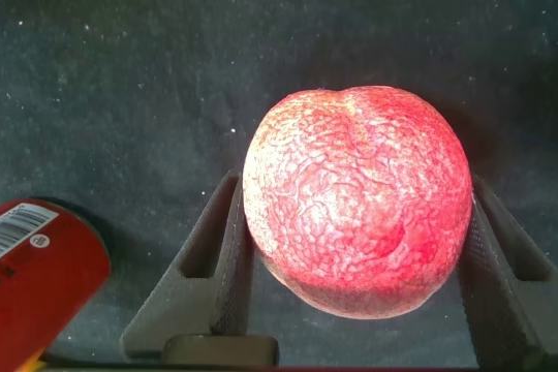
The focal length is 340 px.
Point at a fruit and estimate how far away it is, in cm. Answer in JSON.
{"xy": [359, 182], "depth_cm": 8.7}
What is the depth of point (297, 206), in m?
0.089
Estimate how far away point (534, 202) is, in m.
0.137
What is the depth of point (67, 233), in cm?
14.5
